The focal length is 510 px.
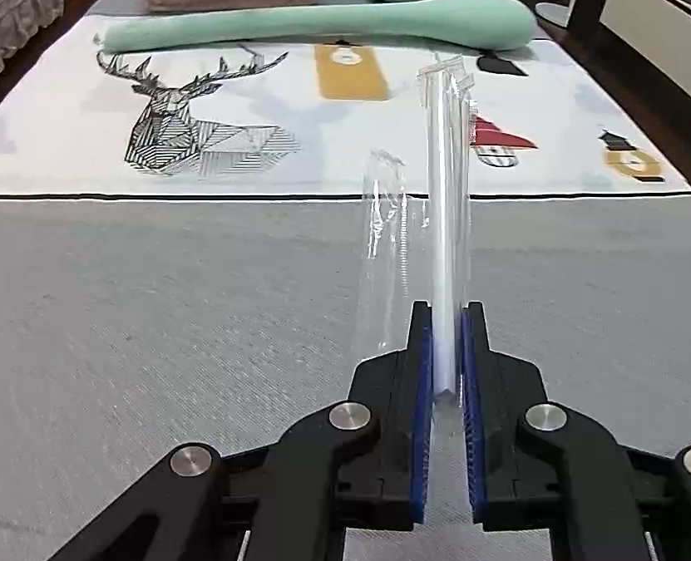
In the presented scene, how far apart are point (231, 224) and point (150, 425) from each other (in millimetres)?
127

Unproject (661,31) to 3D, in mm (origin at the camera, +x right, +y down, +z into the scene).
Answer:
(963, -753, 1223)

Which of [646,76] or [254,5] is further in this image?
[646,76]

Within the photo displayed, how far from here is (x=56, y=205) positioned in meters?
0.28

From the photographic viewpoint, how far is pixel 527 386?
0.274ft

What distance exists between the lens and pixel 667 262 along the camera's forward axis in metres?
0.30

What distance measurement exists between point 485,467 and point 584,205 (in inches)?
12.24

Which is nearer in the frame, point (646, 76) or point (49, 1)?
point (49, 1)

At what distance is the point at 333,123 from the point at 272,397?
226mm

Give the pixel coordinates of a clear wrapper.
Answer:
(446, 221)

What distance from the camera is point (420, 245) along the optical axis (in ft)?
0.95

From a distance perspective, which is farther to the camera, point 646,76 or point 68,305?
point 646,76

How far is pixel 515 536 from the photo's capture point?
0.591ft

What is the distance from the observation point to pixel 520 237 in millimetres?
303

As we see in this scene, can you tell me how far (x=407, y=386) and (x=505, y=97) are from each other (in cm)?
41.4

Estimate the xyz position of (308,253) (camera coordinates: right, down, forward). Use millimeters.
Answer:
(-20, -14, 278)

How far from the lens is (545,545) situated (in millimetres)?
176

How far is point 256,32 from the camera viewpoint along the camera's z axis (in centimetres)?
44.8
